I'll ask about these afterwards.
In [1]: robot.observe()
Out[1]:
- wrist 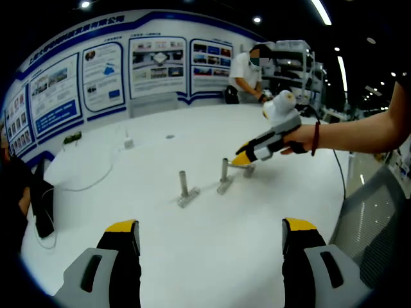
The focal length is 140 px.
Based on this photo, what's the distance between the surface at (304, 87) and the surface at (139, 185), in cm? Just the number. 236
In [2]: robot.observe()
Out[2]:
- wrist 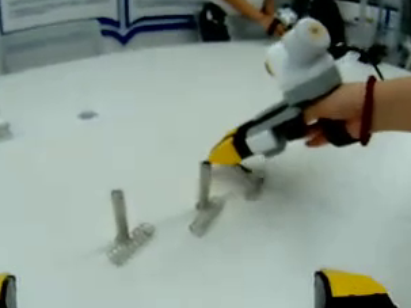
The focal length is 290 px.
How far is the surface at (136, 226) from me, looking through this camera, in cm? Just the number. 28
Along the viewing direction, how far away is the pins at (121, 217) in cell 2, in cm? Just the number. 25
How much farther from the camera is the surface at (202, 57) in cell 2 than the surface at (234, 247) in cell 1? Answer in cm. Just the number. 86
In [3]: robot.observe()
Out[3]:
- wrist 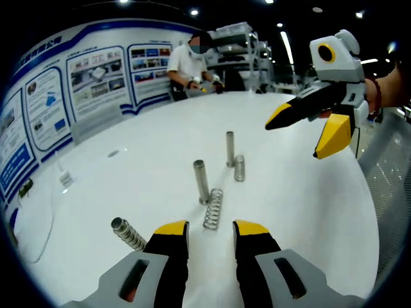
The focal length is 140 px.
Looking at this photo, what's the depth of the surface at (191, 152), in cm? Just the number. 28
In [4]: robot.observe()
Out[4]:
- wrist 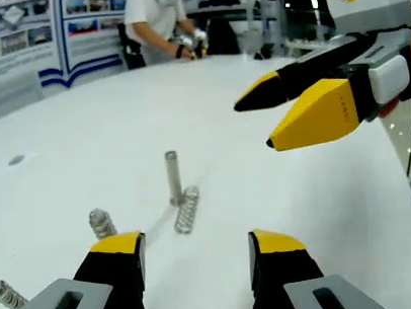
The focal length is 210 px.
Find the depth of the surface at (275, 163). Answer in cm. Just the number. 27
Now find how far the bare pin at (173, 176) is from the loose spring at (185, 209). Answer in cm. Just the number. 3
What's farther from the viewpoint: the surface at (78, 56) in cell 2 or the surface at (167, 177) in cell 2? surface at (78, 56) in cell 2
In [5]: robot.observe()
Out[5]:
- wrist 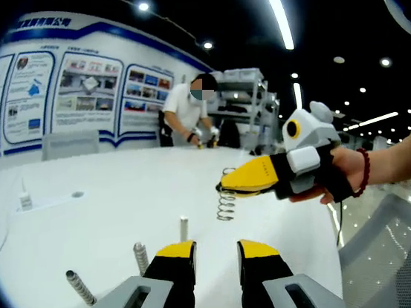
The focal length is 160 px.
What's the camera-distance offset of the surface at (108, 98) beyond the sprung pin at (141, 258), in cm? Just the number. 164
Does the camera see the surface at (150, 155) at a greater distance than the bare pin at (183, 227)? Yes.
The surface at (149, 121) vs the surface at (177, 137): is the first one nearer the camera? No.
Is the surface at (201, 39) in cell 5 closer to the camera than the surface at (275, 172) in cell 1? No.
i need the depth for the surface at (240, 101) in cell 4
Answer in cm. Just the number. 17
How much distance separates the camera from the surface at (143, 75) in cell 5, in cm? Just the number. 214
